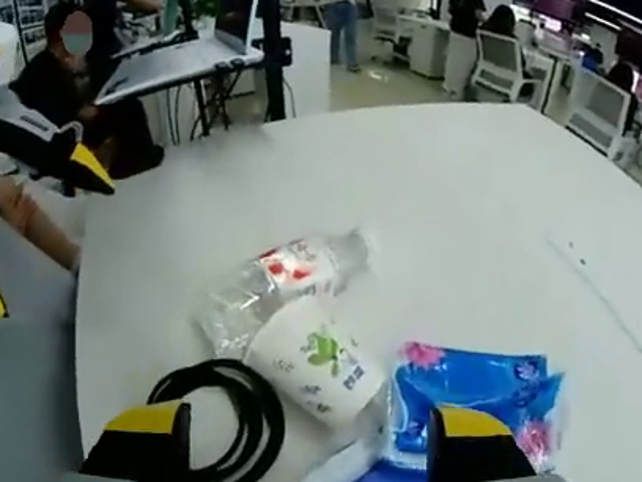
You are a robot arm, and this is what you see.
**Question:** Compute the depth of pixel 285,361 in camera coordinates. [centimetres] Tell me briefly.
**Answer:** The estimated depth of pixel 285,361 from the camera is 19.9 cm.

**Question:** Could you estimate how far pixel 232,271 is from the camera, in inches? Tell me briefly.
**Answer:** The camera is separated from pixel 232,271 by 12.9 in.

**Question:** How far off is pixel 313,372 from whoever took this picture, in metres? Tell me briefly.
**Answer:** The z-distance from the camera to pixel 313,372 is 0.195 m.

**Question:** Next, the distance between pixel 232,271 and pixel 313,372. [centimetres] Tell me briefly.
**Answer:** Pixel 313,372 lies at a distance from pixel 232,271 of about 16.5 cm.

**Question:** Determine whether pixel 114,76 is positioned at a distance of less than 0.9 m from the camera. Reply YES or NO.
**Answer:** YES

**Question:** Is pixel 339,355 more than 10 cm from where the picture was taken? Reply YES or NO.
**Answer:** YES

